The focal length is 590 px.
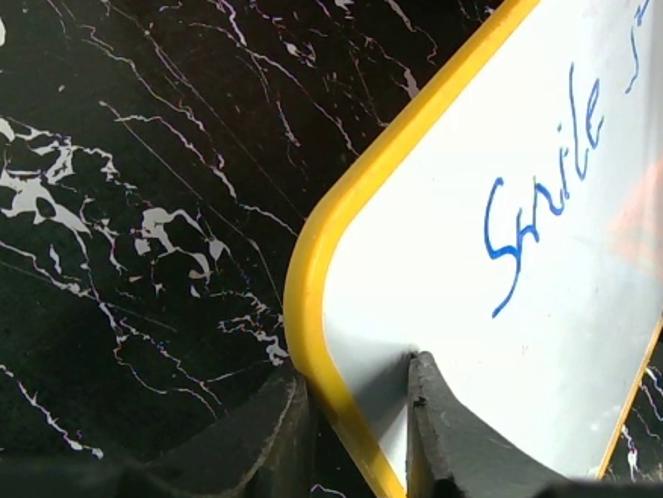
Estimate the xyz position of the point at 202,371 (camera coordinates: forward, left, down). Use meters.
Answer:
(0.265, 0.058, 0.055)

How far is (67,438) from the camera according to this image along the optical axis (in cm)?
23.2

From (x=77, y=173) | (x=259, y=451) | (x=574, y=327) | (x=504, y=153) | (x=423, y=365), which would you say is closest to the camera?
(x=259, y=451)

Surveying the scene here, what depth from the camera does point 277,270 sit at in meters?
0.297

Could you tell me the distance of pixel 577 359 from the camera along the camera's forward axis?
9.85 inches

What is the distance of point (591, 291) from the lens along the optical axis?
249 millimetres

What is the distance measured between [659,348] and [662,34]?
0.252m

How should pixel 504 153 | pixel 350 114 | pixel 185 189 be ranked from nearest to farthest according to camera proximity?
pixel 504 153 → pixel 185 189 → pixel 350 114

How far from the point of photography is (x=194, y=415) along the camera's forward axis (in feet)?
0.844

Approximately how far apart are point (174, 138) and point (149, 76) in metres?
0.033

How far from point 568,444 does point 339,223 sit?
205mm

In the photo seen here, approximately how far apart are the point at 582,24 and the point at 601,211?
8.1 cm

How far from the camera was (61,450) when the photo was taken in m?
0.230

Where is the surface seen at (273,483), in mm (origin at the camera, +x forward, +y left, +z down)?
(80, 8, 32)

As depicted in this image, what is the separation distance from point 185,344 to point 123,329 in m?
0.027

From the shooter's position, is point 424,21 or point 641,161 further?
point 424,21

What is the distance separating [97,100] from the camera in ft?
0.923

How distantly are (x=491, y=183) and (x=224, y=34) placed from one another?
0.705 feet

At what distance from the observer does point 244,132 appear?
312mm

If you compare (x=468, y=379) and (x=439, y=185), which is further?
(x=468, y=379)

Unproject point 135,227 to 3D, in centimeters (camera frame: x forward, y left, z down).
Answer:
(27.1, 8.8, -0.9)

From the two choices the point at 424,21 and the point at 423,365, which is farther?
the point at 424,21

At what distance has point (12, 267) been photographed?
24.3cm
